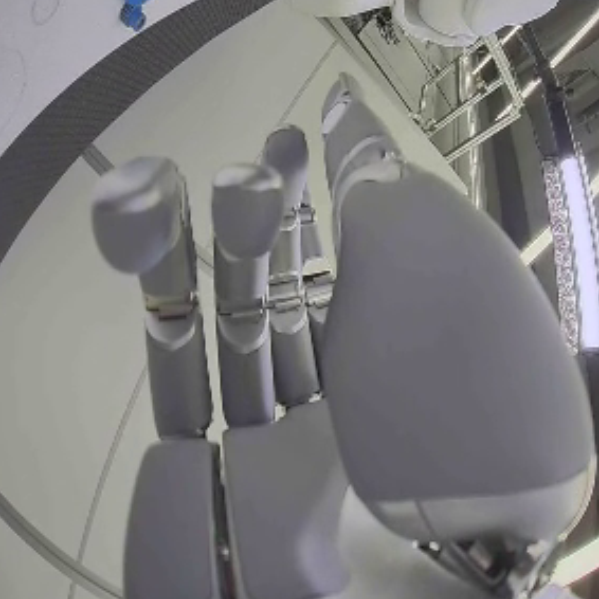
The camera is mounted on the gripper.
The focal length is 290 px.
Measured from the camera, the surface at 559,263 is seventeen inches away.
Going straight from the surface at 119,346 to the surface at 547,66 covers sixty-three inches.
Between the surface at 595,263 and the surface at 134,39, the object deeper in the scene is the surface at 595,263.
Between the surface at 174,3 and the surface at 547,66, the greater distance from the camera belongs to the surface at 547,66.
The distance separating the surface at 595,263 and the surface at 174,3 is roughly thirty-two inches.
